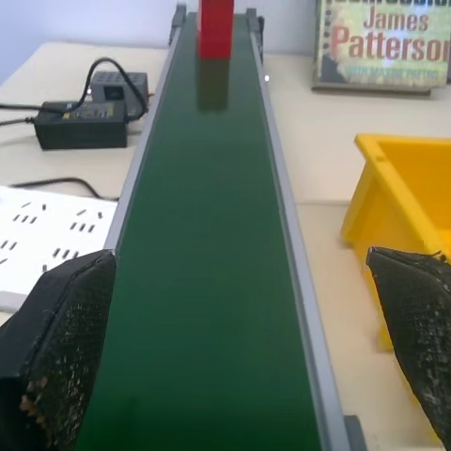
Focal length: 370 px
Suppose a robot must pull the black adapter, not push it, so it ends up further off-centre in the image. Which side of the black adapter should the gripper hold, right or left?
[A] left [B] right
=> A
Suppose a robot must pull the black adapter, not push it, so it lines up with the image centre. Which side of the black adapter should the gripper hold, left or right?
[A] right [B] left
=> A
